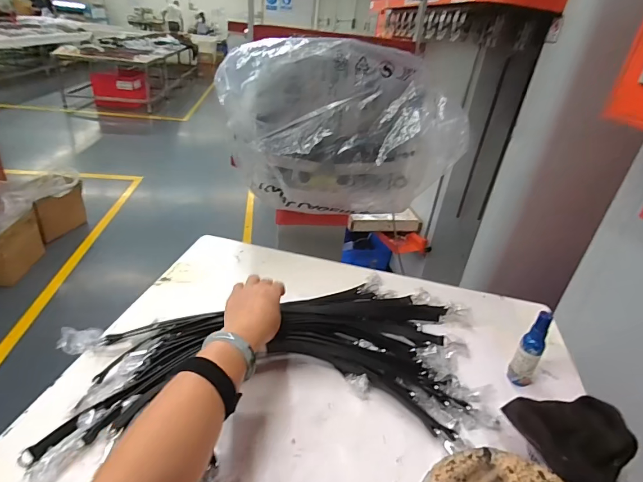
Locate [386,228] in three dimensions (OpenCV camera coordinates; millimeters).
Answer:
(344, -67, 2022)

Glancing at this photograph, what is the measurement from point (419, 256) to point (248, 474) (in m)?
1.663

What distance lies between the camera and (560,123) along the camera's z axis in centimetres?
117.8

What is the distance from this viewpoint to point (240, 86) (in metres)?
0.585

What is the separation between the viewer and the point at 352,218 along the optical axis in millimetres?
1954

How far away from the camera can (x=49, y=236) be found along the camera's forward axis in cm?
232.2

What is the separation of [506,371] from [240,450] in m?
0.414

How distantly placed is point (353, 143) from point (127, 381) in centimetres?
52.4

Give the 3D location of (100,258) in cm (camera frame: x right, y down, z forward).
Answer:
(-141.6, 11.4, 244.8)

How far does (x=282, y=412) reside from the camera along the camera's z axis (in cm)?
50.8

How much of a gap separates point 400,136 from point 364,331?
0.358 meters

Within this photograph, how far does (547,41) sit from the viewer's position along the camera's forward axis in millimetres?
1190

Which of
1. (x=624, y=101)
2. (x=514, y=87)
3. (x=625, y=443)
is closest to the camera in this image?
(x=625, y=443)

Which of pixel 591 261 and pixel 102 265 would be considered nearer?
pixel 591 261

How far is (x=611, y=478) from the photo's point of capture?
429 millimetres

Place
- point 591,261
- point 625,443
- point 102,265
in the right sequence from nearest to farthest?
point 625,443
point 591,261
point 102,265

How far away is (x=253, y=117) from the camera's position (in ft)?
2.368

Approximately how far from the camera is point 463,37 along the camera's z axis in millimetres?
1474

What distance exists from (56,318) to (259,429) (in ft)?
6.431

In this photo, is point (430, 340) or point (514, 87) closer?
point (430, 340)

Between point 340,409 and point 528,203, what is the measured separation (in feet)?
3.641

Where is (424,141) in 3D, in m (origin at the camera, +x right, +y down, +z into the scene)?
(0.205, -0.198, 0.758)
